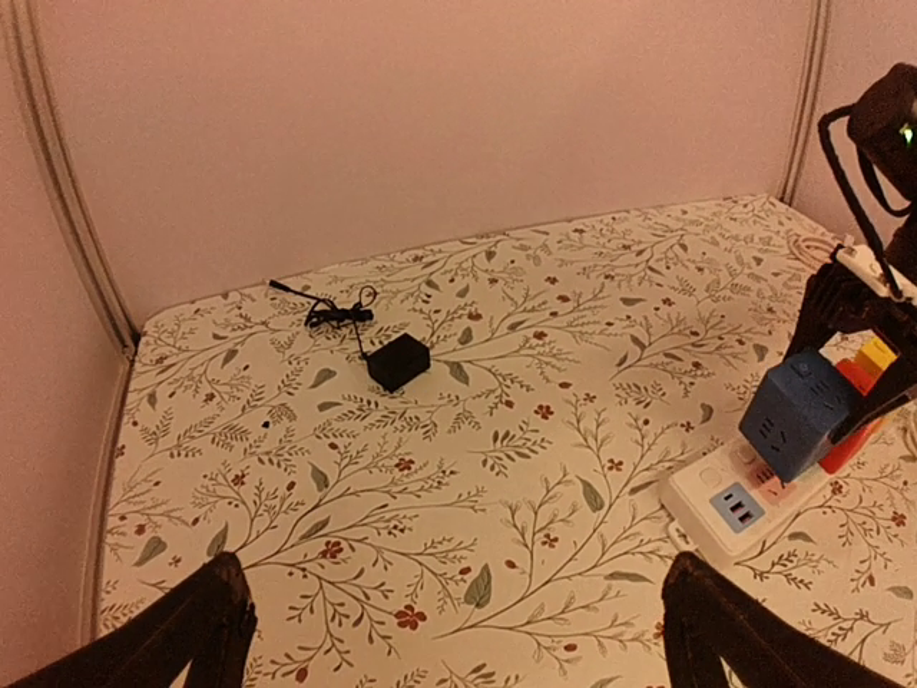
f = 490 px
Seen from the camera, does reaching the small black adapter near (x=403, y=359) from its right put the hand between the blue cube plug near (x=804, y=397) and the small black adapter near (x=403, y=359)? Yes.
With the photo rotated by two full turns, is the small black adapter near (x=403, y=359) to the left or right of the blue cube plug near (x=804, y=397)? Left.
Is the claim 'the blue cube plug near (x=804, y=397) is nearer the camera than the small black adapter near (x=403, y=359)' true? Yes.
